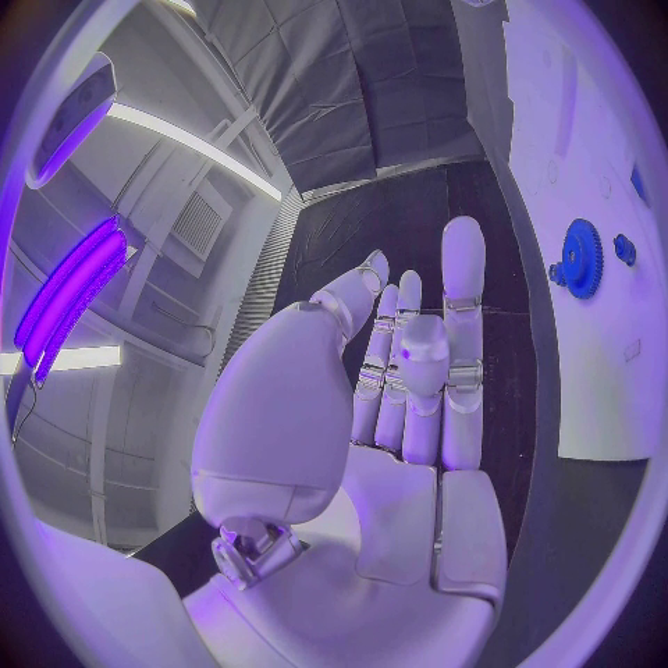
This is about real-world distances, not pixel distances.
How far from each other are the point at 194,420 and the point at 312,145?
1963 mm

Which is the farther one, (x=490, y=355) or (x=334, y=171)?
(x=334, y=171)

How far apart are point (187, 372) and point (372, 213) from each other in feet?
5.801

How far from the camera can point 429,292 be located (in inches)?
28.20

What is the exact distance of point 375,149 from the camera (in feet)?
3.036

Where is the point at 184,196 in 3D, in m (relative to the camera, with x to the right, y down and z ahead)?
(-1.378, -0.998, 1.189)

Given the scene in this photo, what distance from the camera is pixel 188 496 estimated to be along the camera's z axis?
110.1 centimetres

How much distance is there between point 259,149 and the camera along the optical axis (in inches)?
64.96

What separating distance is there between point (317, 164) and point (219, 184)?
130.7 centimetres

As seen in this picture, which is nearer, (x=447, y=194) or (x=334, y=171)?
(x=447, y=194)

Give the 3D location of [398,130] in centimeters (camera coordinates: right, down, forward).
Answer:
(34.0, -91.7, 78.3)

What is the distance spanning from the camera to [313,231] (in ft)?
3.945

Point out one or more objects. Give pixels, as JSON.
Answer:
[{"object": "gear", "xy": [582, 259]}]

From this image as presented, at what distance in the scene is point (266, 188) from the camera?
160.1cm

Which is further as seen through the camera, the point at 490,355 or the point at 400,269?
the point at 400,269

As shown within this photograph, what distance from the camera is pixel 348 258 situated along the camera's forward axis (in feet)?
3.189

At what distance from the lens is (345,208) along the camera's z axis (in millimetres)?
1126

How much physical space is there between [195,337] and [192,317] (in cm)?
15.0
